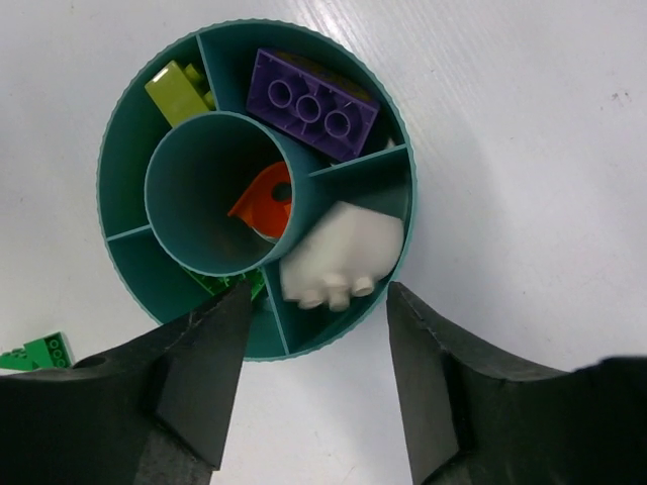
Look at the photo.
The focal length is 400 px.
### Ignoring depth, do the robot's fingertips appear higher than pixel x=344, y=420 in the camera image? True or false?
True

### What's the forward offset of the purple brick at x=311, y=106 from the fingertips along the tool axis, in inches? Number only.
3.6

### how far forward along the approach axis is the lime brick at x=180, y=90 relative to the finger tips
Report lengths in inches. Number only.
3.3

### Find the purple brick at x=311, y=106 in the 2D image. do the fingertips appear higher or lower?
Lower

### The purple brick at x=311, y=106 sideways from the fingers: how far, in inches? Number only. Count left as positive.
+0.2

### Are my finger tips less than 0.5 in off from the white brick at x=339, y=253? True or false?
False

